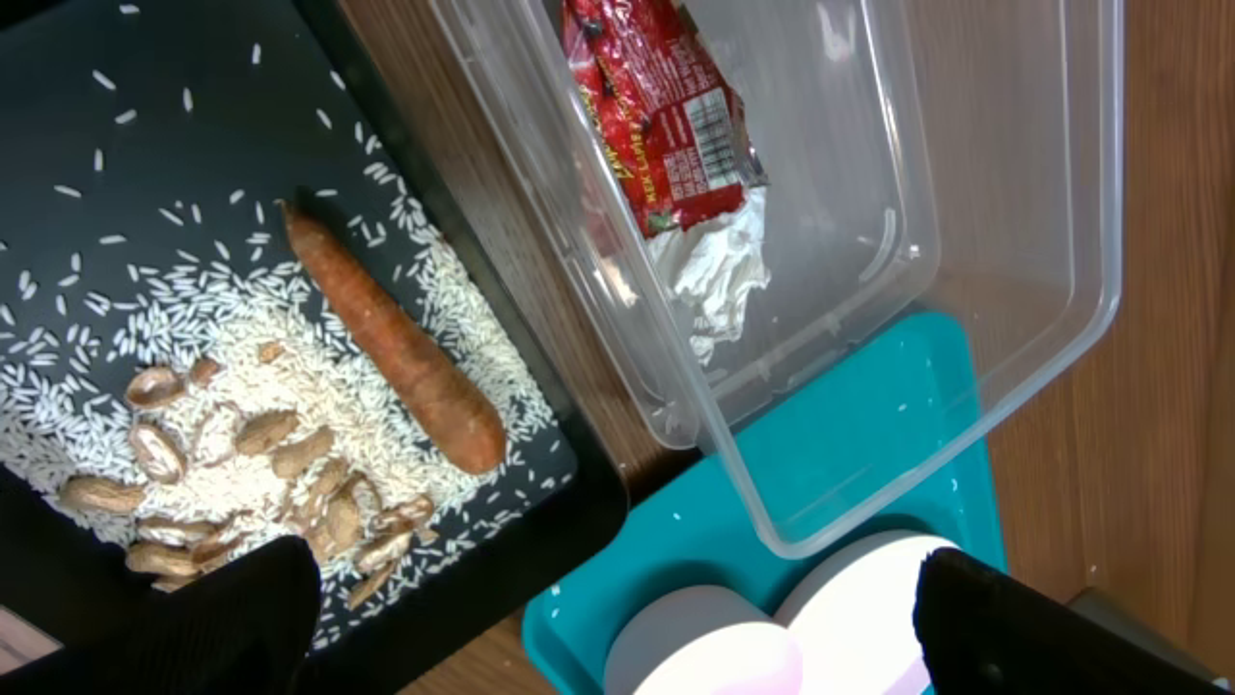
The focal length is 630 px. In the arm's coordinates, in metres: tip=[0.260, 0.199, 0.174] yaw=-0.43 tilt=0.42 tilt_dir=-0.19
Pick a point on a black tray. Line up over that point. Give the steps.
Black tray: at (116, 116)
Where the gripper would land: (439, 285)
Error right in the picture ≈ -0.094 m
Error up in the picture ≈ 0.064 m
Picture right, in the arm's axes = (cos(yaw), sin(yaw)) = (cos(-0.43), sin(-0.43)) = (0.909, -0.417)
Picture up, in the arm's axes = (-sin(yaw), cos(yaw)) = (0.417, 0.909)
Move = error right × picture right + error up × picture up = -0.094 × (0.909, -0.417) + 0.064 × (0.417, 0.909) = (-0.059, 0.097) m
New position = tip + move = (0.260, 0.199) + (-0.059, 0.097) = (0.201, 0.296) m
Distance to move = √((-0.059)² + 0.097²) = 0.114 m
Lined up before the move (within 0.02 m)? 0.114 ≥ 0.02, so no
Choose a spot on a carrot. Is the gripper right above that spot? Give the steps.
Carrot: at (396, 338)
Where the gripper would land: (439, 285)
Error right in the picture ≈ -0.020 m
Error up in the picture ≈ -0.015 m
Picture right, in the arm's axes = (cos(yaw), sin(yaw)) = (cos(-0.43), sin(-0.43)) = (0.909, -0.417)
Picture up, in the arm's axes = (-sin(yaw), cos(yaw)) = (0.417, 0.909)
Move = error right × picture right + error up × picture up = -0.020 × (0.909, -0.417) + (-0.015) × (0.417, 0.909) = (-0.024, -0.005) m
New position = tip + move = (0.260, 0.199) + (-0.024, -0.005) = (0.236, 0.194) m
Distance to move = √((-0.024)² + (-0.005)²) = 0.025 m
Lined up (within 0.02 m)? 0.025 ≥ 0.02, so no
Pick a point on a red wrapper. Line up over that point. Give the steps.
Red wrapper: at (657, 99)
Where the gripper would land: (439, 285)
Error right in the picture ≈ 0.075 m
Error up in the picture ≈ 0.071 m
Picture right, in the arm's axes = (cos(yaw), sin(yaw)) = (cos(-0.43), sin(-0.43)) = (0.909, -0.417)
Picture up, in the arm's axes = (-sin(yaw), cos(yaw)) = (0.417, 0.909)
Move = error right × picture right + error up × picture up = 0.075 × (0.909, -0.417) + 0.071 × (0.417, 0.909) = (0.098, 0.033) m
New position = tip + move = (0.260, 0.199) + (0.098, 0.033) = (0.358, 0.232) m
Distance to move = √(0.098² + 0.033²) = 0.103 m
Lined up before the move (within 0.02 m)? 0.103 ≥ 0.02, so no
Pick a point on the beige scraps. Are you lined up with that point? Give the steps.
Beige scraps: at (267, 431)
Where the gripper would land: (439, 285)
Error right in the picture ≈ -0.071 m
Error up in the picture ≈ -0.050 m
Picture right, in the arm's axes = (cos(yaw), sin(yaw)) = (cos(-0.43), sin(-0.43)) = (0.909, -0.417)
Picture up, in the arm's axes = (-sin(yaw), cos(yaw)) = (0.417, 0.909)
Move = error right × picture right + error up × picture up = -0.071 × (0.909, -0.417) + (-0.050) × (0.417, 0.909) = (-0.085, -0.016) m
New position = tip + move = (0.260, 0.199) + (-0.085, -0.016) = (0.175, 0.183) m
Distance to move = √((-0.085)² + (-0.016)²) = 0.086 m
Lined up (within 0.02 m)? 0.086 ≥ 0.02, so no
